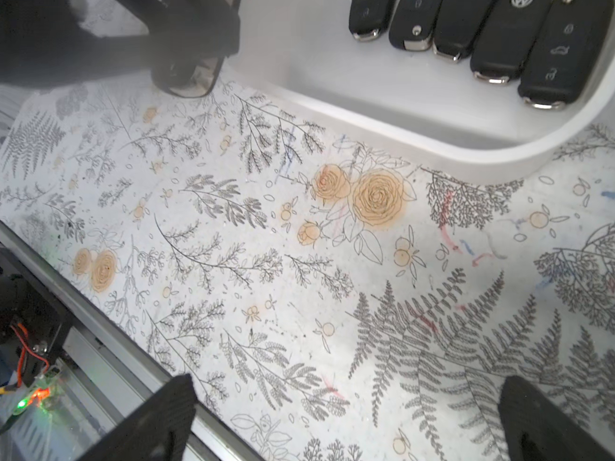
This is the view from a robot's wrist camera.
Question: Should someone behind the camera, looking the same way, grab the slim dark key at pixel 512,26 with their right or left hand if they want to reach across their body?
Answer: left

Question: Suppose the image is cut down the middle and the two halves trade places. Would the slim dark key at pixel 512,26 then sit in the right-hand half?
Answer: no

